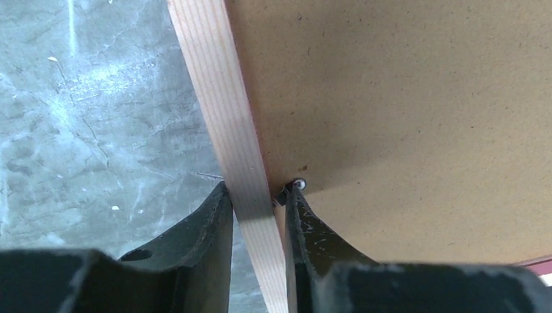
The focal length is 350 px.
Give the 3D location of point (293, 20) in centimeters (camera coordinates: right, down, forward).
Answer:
(0.6, -4.5, 11.4)

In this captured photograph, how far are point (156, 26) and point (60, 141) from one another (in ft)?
0.20

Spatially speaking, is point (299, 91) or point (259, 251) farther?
point (259, 251)

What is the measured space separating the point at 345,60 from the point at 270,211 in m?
0.07

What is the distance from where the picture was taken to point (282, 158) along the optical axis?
145 mm

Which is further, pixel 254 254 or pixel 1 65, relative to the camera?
pixel 254 254

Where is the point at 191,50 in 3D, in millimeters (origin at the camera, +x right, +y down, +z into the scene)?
(-26, -33, 108)

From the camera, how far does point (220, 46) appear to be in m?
0.11

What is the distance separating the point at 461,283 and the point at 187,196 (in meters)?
0.14

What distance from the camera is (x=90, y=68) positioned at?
0.12m

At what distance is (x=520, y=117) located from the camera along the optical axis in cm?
14.8

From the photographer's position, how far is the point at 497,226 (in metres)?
0.19

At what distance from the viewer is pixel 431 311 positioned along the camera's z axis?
1.22 inches

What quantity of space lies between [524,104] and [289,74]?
102 mm

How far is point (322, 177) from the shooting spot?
15.4 cm

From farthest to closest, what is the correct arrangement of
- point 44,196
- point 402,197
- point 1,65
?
point 402,197, point 44,196, point 1,65

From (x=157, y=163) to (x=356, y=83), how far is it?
3.39 inches

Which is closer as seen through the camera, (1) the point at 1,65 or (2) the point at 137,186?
(1) the point at 1,65

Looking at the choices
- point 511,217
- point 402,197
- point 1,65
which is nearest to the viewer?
point 1,65

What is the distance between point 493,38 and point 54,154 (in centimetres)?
17.2

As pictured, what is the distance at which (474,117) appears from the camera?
14.5 cm

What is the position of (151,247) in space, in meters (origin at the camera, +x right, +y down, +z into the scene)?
(-0.029, 0.021, 0.081)

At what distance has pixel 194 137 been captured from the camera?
0.14 metres
